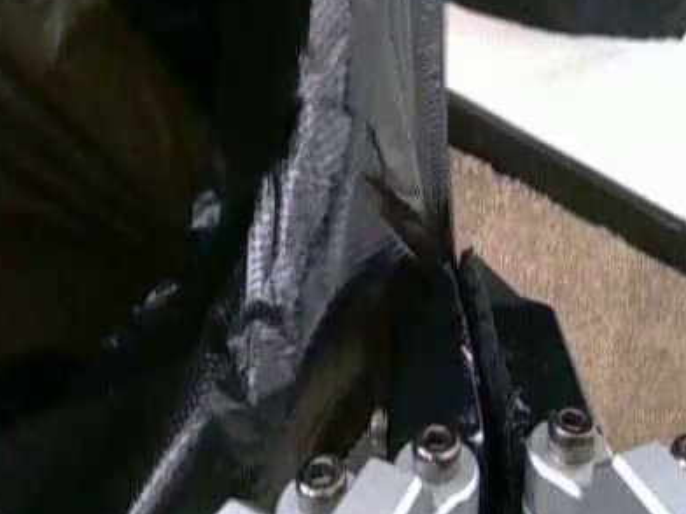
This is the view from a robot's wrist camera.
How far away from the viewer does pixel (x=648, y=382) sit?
about 20.6 inches
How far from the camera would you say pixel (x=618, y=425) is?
about 19.9 inches
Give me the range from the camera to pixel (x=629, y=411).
about 20.2 inches
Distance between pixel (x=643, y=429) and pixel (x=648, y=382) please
about 1.5 inches
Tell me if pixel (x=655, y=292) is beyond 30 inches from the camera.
no
